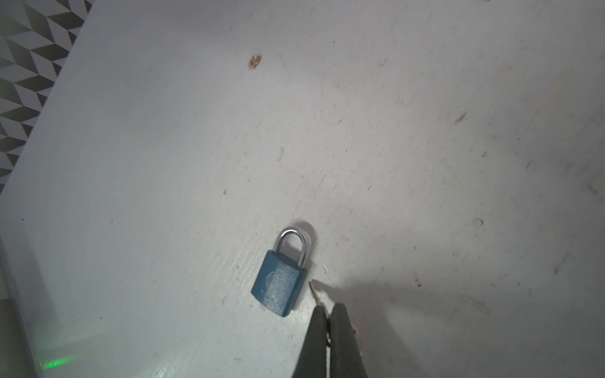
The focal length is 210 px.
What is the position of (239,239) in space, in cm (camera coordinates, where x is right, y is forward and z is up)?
(-5.5, 13.2, -2.3)

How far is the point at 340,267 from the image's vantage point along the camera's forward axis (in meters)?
0.11

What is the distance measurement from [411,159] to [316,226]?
5.8 centimetres

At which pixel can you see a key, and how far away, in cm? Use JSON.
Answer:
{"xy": [315, 290], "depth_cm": 11.0}

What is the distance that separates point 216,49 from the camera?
171 millimetres

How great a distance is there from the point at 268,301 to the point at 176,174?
0.12m

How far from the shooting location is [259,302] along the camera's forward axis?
0.396ft

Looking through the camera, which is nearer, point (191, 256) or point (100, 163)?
point (191, 256)

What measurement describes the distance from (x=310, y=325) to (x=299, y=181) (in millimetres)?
71

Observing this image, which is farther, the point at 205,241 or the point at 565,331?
the point at 205,241

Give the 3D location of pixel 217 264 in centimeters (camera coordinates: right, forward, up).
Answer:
(-7.0, 13.5, -3.8)

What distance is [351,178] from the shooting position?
0.11 metres

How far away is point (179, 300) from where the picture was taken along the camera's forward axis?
0.14m

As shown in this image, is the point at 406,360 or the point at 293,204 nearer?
the point at 406,360

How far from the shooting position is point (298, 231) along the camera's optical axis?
11.5 centimetres

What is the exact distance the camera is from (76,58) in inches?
10.47

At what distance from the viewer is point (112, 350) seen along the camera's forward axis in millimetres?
158

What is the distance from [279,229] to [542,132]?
0.13m
